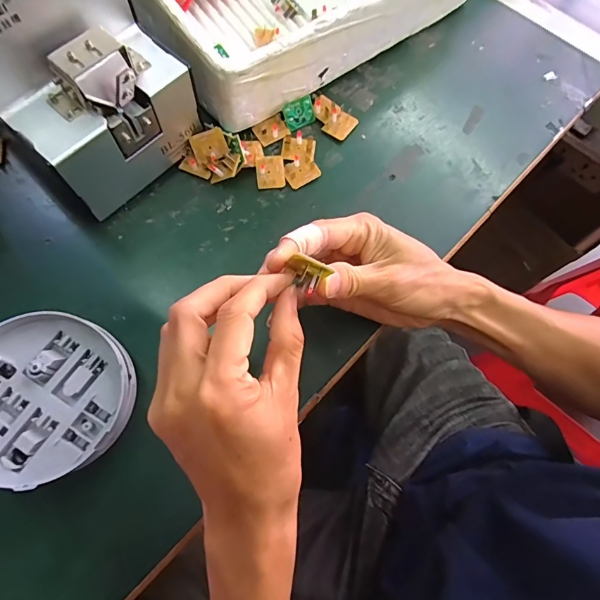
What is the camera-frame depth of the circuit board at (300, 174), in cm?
35.2
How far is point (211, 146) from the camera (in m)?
0.343
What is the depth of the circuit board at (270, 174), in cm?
35.0
